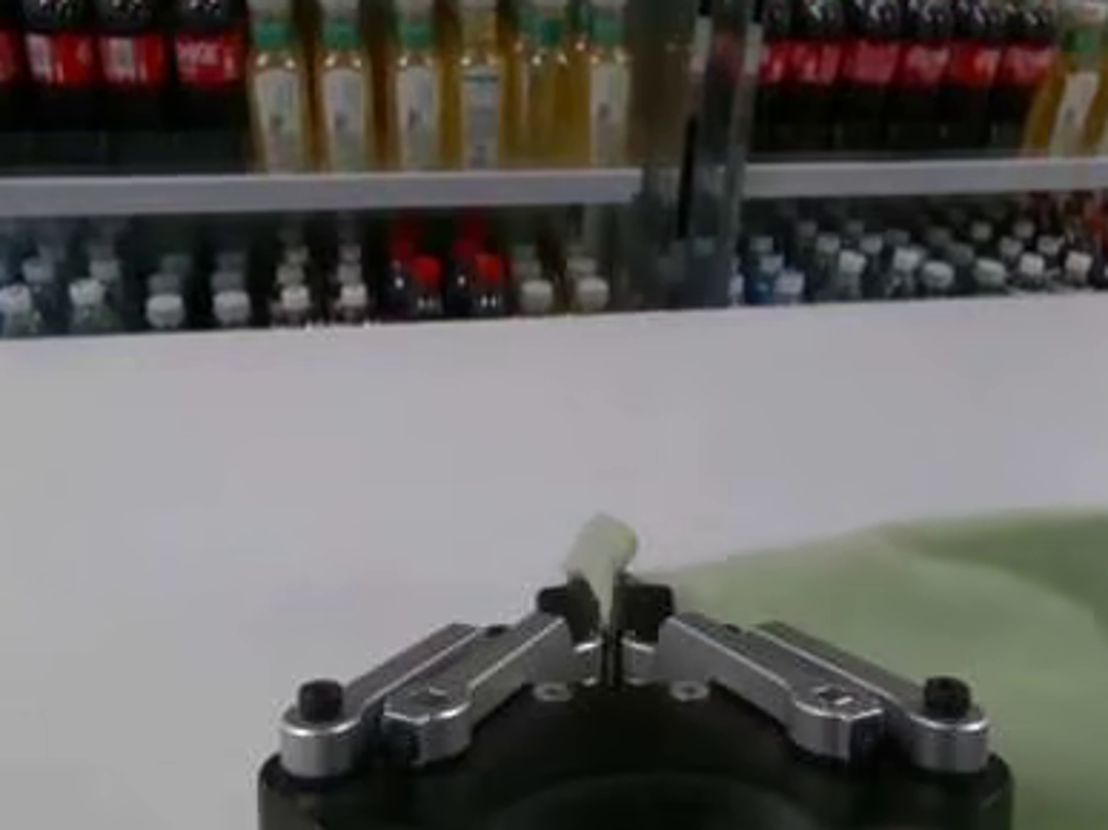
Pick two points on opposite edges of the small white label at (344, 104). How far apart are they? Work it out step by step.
Actual size ≈ 10.5 cm
Opposite edges: (343, 69), (347, 169)
Size in the image = sqrt((347 - 343)^2 + (169 - 69)^2) = 100 px
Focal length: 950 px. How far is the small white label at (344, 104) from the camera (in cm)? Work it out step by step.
Depth = focal length * actual size / size in the image = 950 * 10.5 / 100 = 99.8 cm
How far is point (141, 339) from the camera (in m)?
0.53
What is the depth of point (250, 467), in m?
0.43
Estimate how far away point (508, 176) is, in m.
1.05
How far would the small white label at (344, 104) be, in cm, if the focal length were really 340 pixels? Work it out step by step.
Depth = focal length * actual size / size in the image = 340 * 10.5 / 100 = 35.7 cm
